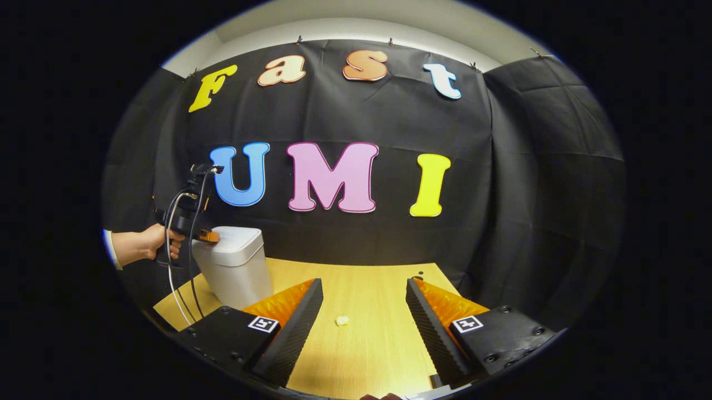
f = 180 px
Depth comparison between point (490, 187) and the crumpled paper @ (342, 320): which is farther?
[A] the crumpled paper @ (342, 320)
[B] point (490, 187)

B

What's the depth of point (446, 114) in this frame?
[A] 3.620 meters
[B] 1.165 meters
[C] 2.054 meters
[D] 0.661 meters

D

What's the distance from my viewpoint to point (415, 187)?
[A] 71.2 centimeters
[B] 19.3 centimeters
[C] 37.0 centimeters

A

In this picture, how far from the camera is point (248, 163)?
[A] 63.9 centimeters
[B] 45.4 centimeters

A

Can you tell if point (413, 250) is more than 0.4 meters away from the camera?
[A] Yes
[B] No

A

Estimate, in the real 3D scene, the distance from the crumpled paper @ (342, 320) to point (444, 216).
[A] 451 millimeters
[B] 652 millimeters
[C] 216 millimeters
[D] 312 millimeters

B

